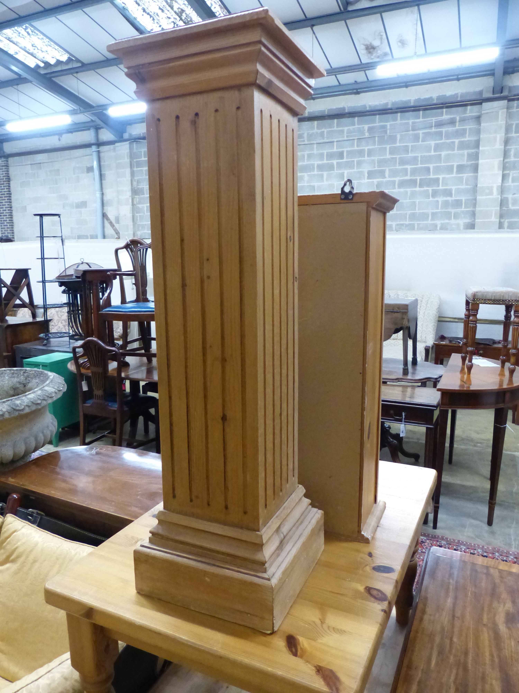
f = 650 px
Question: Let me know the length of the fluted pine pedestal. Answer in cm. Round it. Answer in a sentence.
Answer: From one end to the other, the fluted pine pedestal is roughly 110 centimeters.

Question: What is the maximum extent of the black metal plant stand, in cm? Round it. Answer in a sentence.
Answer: Lengthwise, the black metal plant stand comes in at around 92 centimeters.

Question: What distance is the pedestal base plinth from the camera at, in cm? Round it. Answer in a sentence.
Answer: The distance between the lens and the pedestal base plinth is 119 centimeters.

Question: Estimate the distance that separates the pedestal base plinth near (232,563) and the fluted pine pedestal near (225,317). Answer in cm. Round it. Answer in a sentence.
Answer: Measured in 3D, the distance from the pedestal base plinth near (232,563) to the fluted pine pedestal near (225,317) is 46 centimeters.

